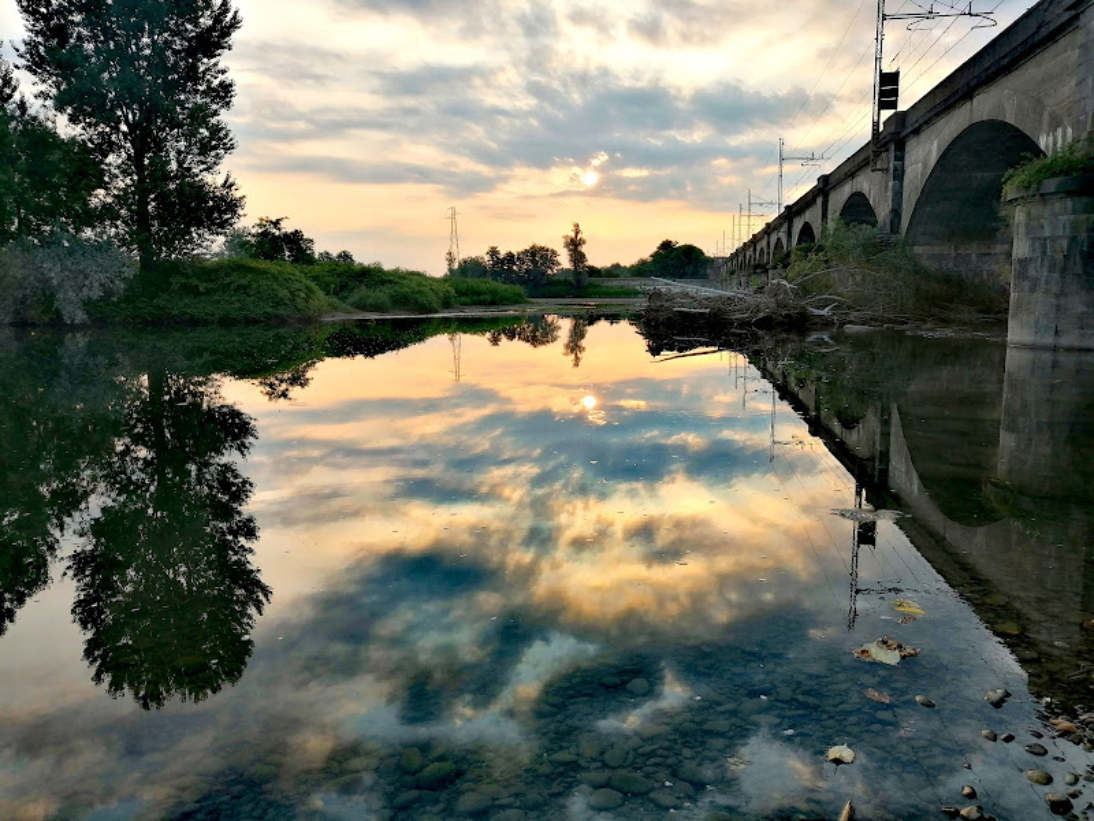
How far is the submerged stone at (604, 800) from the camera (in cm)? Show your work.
Edges: (589, 799), (624, 799)
Physical span ≈ 11.2 cm
Span in pixels = 624 - 589 = 35 px
Focal length ≈ 790 px
Distance = focal length * physical span / span in pixels = 790 * 11.2 / 35 = 252.8 cm
